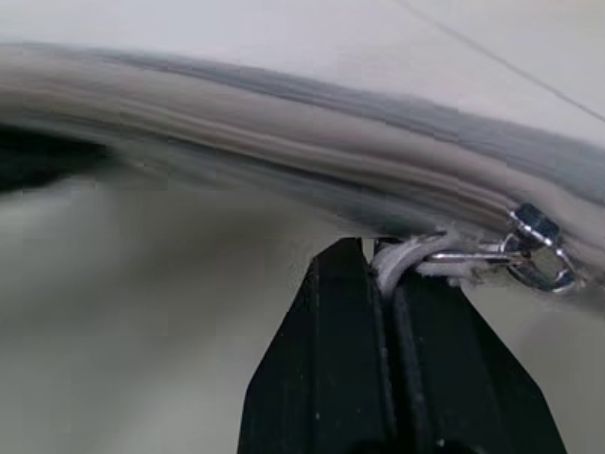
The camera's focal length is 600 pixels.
[request] is the spot at pixel (372, 306) more distant from the lens than the spot at pixel (490, 52)
[reply] no
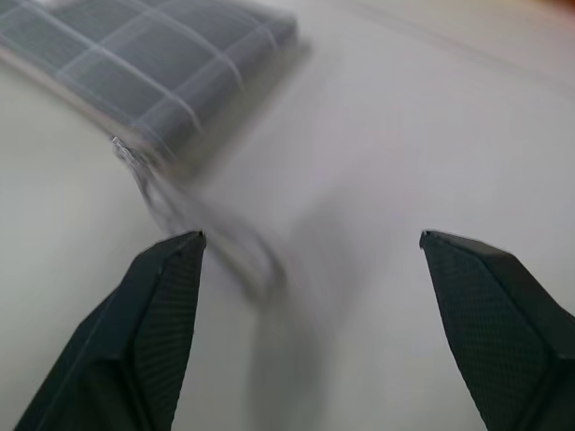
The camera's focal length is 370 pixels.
[request] is the spot at pixel (233, 276) more distant from the lens than the spot at pixel (209, 80)
[reply] no
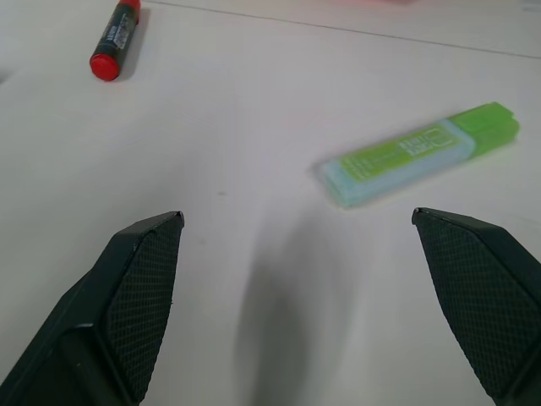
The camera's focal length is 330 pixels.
[request] is the spot at pixel (517, 299) more distant from the lens than the spot at pixel (357, 343)
[reply] no
